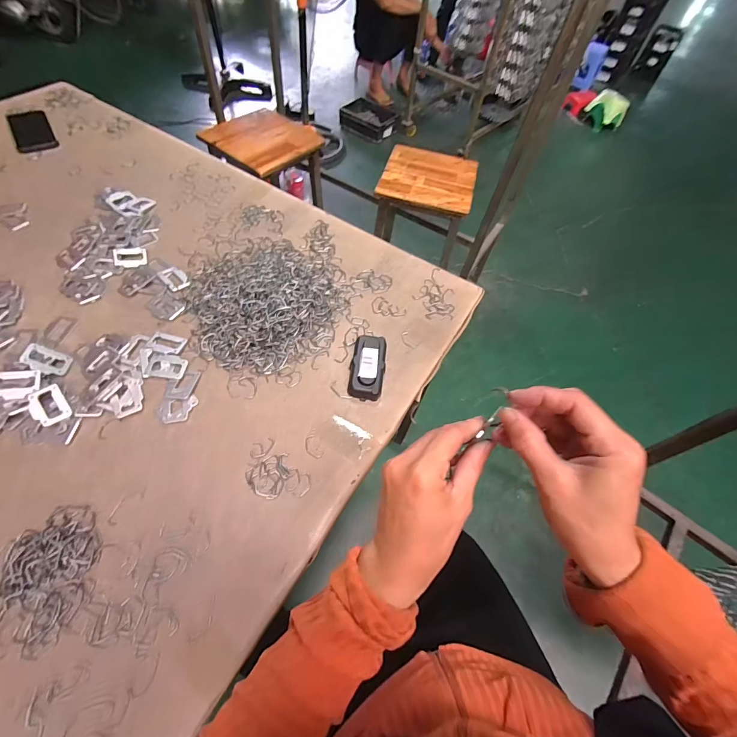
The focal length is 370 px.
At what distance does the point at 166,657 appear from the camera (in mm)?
371

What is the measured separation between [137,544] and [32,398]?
9.70 inches

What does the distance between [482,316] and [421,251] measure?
52.5 cm

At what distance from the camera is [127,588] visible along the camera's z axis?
1.305 feet

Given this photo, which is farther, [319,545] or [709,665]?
[319,545]

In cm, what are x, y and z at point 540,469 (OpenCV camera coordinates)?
(11.0, 6.4, 23.5)

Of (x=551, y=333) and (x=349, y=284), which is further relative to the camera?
(x=551, y=333)

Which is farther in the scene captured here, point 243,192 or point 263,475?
point 243,192

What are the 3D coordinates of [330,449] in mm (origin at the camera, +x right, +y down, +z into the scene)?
(-51, 110, 500)

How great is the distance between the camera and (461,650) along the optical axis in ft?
1.326

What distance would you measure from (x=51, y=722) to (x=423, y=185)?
132.1 cm

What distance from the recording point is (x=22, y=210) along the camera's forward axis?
0.719m

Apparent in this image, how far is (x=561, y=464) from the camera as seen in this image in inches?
9.19

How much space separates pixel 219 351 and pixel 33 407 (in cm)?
23.7

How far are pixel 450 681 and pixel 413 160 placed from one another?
1.361 metres

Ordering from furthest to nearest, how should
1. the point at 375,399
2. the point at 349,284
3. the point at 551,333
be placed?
the point at 551,333
the point at 349,284
the point at 375,399

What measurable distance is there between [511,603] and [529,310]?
1.431m

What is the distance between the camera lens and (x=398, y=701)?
33.7cm

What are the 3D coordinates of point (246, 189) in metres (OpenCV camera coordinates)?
(-0.266, -0.393, 0.806)

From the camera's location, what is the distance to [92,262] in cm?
64.5

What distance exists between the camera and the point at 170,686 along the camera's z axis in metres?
0.356

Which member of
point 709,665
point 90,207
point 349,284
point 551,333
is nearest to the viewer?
point 709,665

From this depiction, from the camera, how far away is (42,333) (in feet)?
1.848
